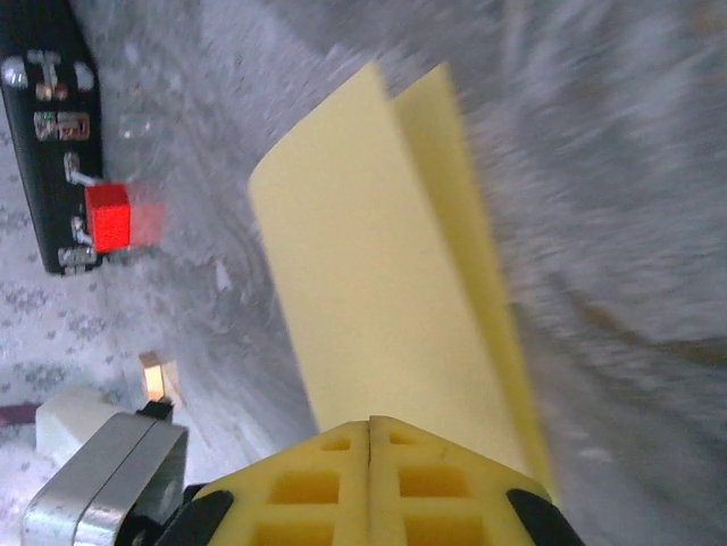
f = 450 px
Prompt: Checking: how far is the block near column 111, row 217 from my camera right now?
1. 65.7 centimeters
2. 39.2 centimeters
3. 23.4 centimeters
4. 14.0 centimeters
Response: 2

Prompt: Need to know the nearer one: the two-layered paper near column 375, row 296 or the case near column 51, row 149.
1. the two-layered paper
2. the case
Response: 1

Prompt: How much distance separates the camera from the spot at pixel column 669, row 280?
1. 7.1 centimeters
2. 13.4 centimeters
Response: 1

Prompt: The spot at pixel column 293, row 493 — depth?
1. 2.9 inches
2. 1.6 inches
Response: 1

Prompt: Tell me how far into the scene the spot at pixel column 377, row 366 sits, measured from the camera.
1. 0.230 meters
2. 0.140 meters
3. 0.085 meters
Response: 2

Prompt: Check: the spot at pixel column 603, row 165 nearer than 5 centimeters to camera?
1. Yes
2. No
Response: 2

